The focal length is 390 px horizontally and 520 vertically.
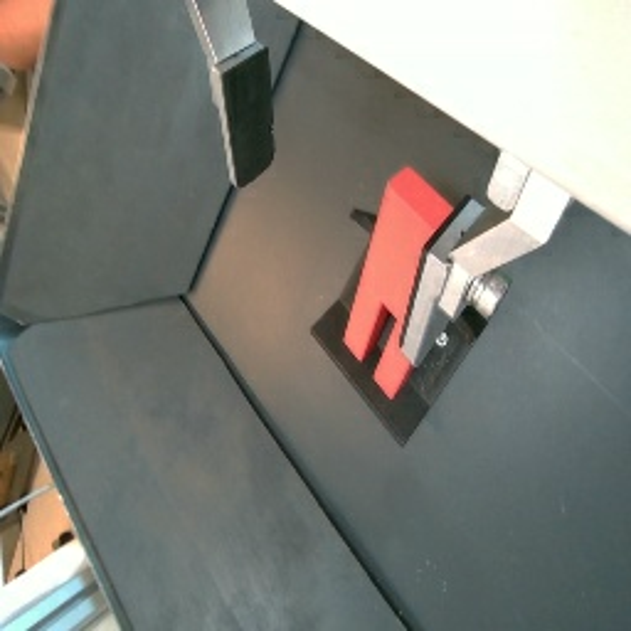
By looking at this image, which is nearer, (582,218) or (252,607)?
(582,218)

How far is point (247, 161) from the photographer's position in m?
0.16

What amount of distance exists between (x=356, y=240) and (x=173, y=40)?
0.24m

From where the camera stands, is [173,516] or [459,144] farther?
[173,516]

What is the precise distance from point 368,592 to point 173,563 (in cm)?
20.3

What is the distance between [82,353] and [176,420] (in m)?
0.14

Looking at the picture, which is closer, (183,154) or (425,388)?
(425,388)

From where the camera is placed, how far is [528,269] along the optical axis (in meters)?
0.31

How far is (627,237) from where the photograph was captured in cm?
28.1

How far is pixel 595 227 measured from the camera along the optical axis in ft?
0.95

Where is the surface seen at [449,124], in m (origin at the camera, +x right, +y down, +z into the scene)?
(0.124, -0.126, 0.336)

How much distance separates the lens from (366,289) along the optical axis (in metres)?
0.31

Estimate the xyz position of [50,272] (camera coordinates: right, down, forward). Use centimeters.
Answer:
(-32.1, -4.0, 47.4)

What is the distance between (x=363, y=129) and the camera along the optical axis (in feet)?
1.23

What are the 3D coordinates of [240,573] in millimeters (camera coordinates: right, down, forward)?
(-71, 200, 396)

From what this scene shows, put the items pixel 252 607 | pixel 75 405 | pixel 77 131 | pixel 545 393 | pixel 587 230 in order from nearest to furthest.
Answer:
pixel 587 230 → pixel 545 393 → pixel 252 607 → pixel 77 131 → pixel 75 405

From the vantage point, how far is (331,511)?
42.7cm

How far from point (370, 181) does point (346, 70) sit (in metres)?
0.09

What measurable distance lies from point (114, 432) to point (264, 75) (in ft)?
1.33

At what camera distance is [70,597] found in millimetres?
416

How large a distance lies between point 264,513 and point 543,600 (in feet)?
0.87

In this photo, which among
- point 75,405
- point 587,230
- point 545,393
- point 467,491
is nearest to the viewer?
point 587,230

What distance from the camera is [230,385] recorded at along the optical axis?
18.52 inches
